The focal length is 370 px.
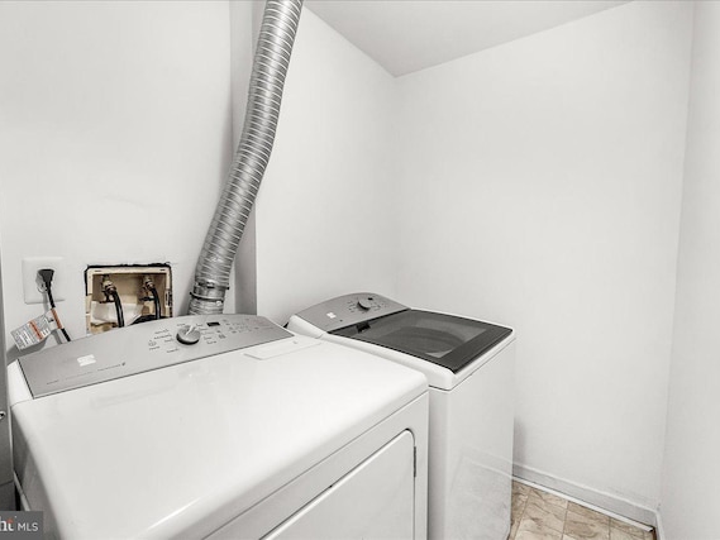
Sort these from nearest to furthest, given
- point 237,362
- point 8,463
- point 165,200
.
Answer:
point 8,463, point 237,362, point 165,200

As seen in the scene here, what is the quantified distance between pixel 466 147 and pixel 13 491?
1994 mm

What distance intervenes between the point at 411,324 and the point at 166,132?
3.69 ft

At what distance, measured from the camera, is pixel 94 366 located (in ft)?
2.78

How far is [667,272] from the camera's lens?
4.90 feet

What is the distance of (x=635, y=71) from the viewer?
1.51m

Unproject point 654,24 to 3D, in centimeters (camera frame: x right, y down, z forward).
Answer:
(115, -96, 146)

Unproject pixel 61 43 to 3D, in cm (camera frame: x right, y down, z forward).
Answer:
(-82, -62, 103)

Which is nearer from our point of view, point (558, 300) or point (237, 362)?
point (237, 362)

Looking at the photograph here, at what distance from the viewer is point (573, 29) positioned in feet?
5.32

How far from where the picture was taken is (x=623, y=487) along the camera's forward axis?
64.0 inches

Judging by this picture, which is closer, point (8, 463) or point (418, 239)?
point (8, 463)

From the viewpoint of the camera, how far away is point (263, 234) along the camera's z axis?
1.43m

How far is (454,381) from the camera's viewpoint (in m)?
0.98

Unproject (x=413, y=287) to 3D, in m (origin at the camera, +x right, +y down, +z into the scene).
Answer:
(0.31, 0.10, 2.17)

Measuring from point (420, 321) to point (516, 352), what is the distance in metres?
0.65

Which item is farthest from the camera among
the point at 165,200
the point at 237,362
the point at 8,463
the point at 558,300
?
the point at 558,300

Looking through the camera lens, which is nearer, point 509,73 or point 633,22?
point 633,22

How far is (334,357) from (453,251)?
1.19 metres

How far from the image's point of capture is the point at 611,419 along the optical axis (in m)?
1.64

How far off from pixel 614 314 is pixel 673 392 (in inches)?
13.7

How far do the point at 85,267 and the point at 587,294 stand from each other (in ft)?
6.26

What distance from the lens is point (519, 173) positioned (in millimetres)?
1793
